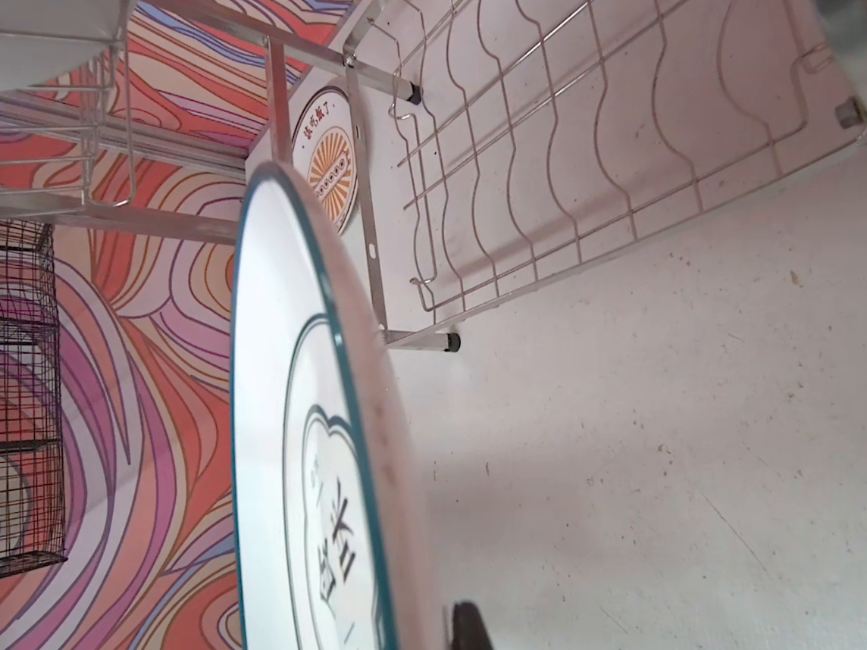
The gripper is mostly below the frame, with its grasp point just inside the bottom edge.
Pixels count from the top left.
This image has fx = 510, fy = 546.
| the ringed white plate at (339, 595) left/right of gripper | left |
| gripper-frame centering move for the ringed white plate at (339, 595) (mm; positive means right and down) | [-25, 45] |
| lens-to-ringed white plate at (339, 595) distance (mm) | 153 |
